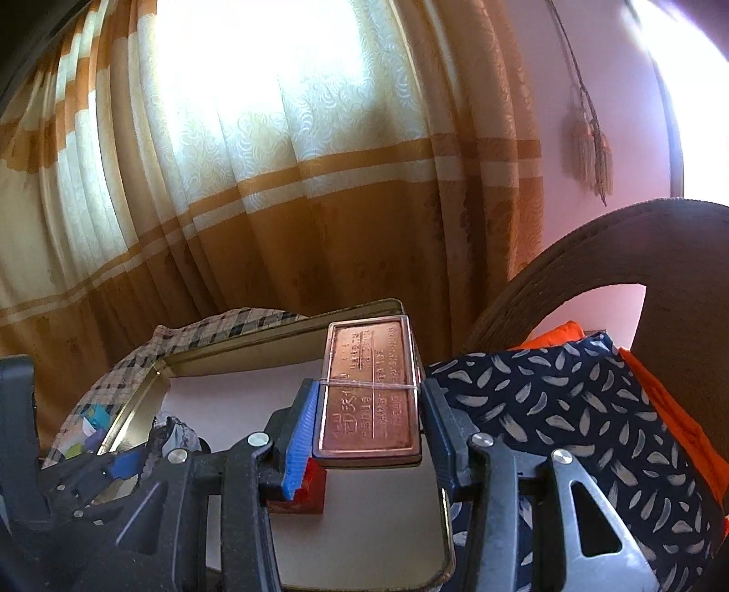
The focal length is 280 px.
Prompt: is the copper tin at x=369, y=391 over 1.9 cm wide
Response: Yes.

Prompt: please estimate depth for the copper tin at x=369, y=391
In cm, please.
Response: About 11.2 cm.

